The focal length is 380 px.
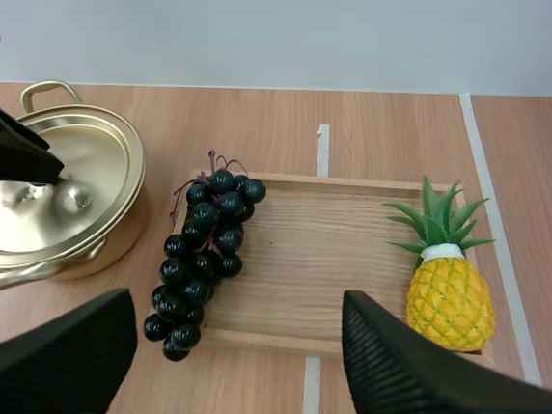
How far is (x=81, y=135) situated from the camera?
346 millimetres

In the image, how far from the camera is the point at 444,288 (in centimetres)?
25.5

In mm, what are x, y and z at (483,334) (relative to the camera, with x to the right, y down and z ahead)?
(135, 83, 242)

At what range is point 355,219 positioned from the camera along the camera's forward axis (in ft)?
1.15

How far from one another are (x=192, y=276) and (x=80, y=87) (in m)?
0.35

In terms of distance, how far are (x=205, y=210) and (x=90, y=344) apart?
0.672 feet

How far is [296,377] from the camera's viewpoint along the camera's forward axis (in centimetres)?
29.1

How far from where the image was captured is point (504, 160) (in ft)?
1.26

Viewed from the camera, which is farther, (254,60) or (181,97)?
(181,97)

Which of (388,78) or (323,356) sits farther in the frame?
(388,78)

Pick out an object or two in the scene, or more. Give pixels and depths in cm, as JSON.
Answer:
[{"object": "pineapple", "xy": [449, 292], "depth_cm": 25.2}, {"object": "wooden tray", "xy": [307, 260], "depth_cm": 33.3}, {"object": "grapes", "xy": [203, 253], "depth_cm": 29.9}]

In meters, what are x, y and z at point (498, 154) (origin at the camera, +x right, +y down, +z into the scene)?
(0.234, -0.055, 0.389)

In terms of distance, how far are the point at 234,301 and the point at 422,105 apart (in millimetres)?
308

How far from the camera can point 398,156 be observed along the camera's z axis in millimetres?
396

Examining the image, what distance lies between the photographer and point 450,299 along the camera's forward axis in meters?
0.25

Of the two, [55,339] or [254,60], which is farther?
[254,60]

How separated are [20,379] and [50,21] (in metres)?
0.47

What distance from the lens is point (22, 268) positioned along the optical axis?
0.828 feet
